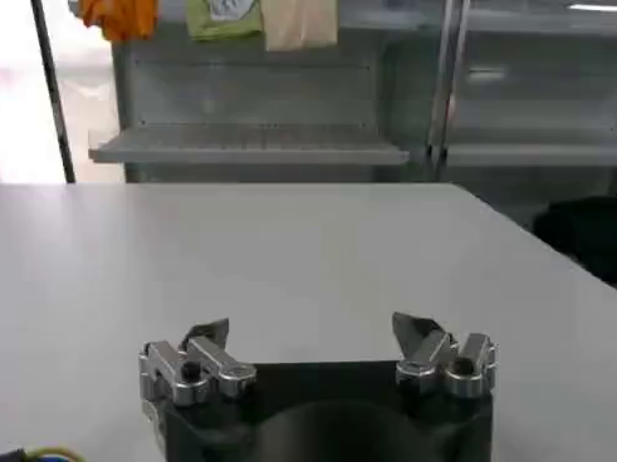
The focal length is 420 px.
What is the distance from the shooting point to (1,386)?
0.249m

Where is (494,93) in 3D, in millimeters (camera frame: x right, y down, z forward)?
(692, -510, 1556)

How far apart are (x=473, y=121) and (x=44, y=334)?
160.1cm

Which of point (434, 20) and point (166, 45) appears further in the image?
point (166, 45)

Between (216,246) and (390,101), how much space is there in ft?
3.967

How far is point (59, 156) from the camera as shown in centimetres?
173.8

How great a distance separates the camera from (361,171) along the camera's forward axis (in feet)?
5.154

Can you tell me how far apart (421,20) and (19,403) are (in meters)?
1.199

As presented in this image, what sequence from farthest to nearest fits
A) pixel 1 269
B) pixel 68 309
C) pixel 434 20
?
1. pixel 434 20
2. pixel 1 269
3. pixel 68 309

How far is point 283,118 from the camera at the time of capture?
5.018 feet

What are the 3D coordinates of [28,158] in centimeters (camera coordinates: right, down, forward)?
(-118.8, -30.5, 174.1)

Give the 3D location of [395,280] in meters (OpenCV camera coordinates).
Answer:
(0.081, 0.046, 0.390)

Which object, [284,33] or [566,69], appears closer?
[284,33]

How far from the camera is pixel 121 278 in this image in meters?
0.379

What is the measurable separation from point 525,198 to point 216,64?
4.262 ft

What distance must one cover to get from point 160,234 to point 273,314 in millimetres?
212

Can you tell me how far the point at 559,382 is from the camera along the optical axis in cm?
26.8

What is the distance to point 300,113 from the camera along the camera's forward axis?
1524 millimetres

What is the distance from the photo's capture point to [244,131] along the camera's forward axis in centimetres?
141.6

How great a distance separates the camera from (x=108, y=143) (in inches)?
48.15

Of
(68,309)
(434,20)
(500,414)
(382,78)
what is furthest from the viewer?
(382,78)

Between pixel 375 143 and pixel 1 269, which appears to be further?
pixel 375 143

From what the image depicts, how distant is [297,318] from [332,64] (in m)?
1.312
